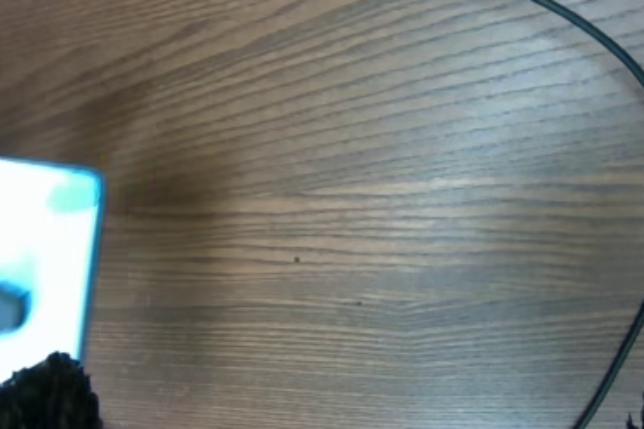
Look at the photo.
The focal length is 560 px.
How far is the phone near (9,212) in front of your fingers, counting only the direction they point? 161 mm
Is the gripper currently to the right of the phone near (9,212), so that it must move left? yes
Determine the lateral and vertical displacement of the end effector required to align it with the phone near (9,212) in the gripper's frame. 173 mm left; 51 mm down
